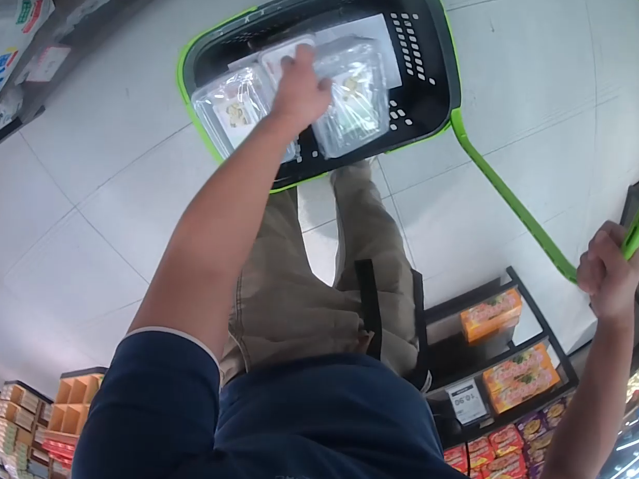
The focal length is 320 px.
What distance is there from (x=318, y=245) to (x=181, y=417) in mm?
1098

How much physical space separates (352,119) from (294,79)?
0.496 feet

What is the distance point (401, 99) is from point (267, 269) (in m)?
0.53

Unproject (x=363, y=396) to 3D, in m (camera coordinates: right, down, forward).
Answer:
(0.051, 0.185, 0.339)

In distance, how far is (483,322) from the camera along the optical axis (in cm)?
159.4

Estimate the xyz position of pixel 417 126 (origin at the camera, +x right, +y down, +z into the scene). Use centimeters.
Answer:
(21.5, -24.4, 63.9)

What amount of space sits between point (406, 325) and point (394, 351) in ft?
0.21

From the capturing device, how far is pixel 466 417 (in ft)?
4.19

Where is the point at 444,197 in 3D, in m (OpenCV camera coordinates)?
(0.532, -0.175, 1.274)

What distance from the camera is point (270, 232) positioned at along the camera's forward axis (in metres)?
0.60

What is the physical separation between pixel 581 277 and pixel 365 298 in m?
0.33

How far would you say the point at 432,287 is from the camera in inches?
67.09

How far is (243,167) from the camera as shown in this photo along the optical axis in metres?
0.32

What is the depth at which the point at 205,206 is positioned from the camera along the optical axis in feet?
0.95

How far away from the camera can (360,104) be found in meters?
0.50

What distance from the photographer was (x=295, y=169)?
69.7cm

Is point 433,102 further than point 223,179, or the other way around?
point 433,102

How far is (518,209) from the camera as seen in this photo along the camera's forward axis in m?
0.42

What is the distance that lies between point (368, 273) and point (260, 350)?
0.732 feet
